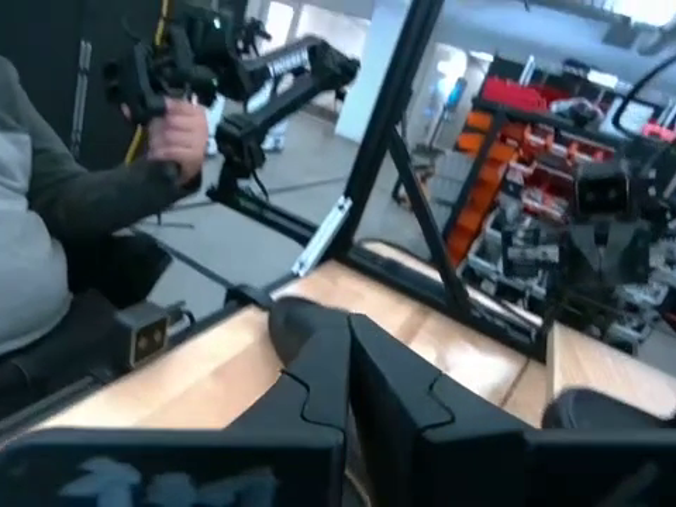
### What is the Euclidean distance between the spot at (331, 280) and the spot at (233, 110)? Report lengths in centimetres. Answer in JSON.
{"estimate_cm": 34.8}

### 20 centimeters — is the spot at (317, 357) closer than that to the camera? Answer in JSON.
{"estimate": true}

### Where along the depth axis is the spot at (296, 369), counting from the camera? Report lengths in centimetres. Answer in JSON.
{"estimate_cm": 7.4}

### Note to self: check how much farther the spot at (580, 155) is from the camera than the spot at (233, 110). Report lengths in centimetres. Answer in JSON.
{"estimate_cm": 119.7}

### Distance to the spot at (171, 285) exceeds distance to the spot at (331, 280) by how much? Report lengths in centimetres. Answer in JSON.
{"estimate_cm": 123.3}

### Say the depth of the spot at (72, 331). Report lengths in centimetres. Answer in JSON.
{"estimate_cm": 62.0}

